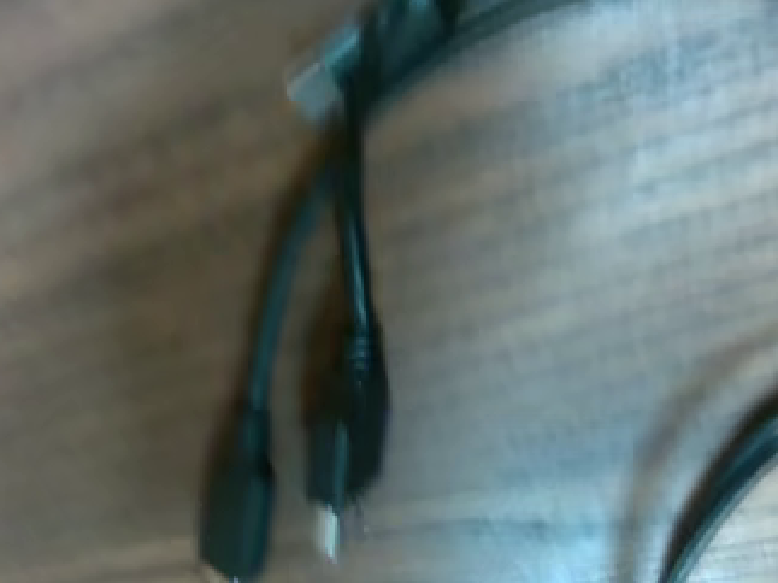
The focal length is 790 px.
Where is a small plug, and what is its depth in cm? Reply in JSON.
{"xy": [242, 478], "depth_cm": 15.8}
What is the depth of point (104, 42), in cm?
13.0
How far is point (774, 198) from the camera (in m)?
0.142
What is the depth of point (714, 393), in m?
0.157
